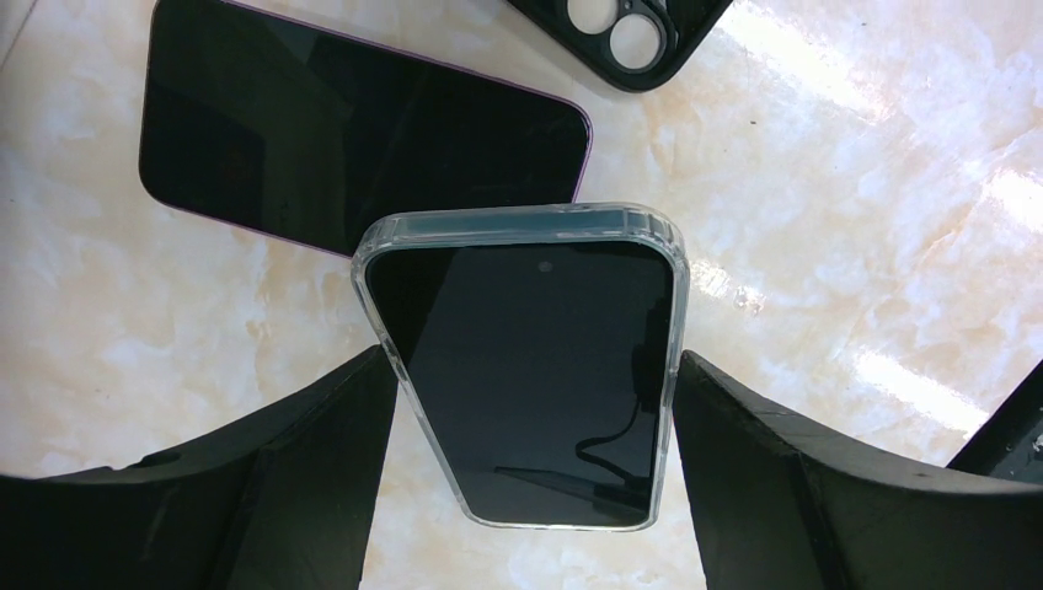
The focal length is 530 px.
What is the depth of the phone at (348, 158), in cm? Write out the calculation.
Real size ≈ 7.0 cm
Opposite edges: (323, 249), (381, 47)
Apparent size = √((381 - 323)² + (249 - 47)²) = 210 px
Distance = focal length × real size / apparent size = 530 × 7.0 / 210 = 17.7 cm
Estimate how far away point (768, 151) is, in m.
0.18
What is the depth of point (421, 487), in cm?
22.2
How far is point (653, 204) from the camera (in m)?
0.19
